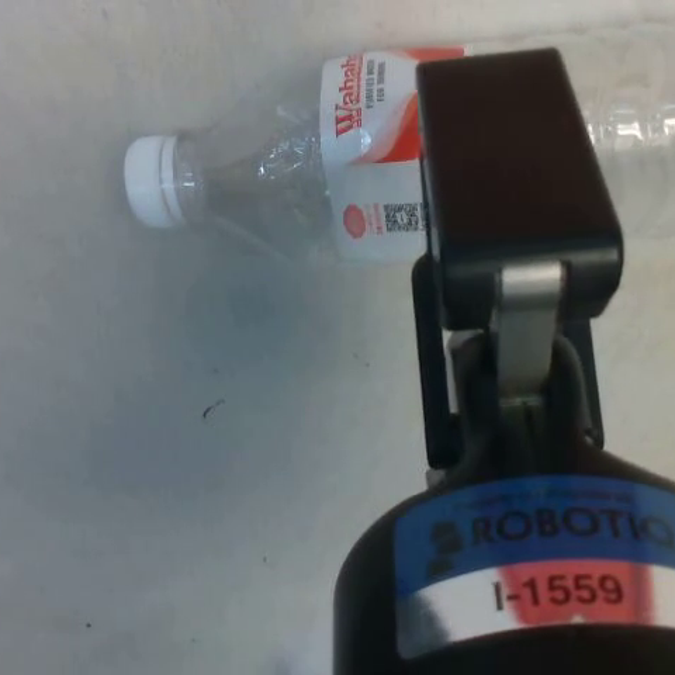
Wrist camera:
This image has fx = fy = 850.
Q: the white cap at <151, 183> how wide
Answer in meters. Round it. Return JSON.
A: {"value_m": 0.02}
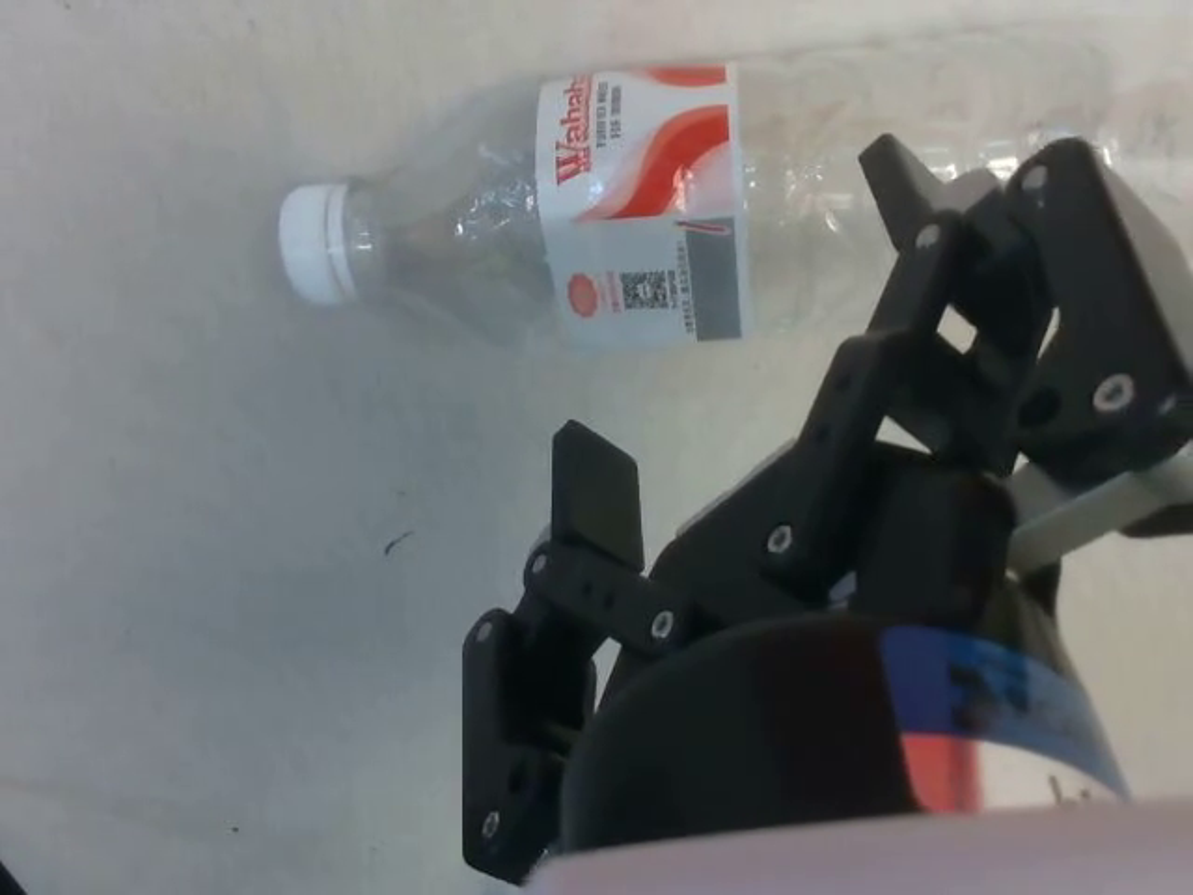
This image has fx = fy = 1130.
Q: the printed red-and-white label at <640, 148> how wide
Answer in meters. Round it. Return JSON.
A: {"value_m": 0.05}
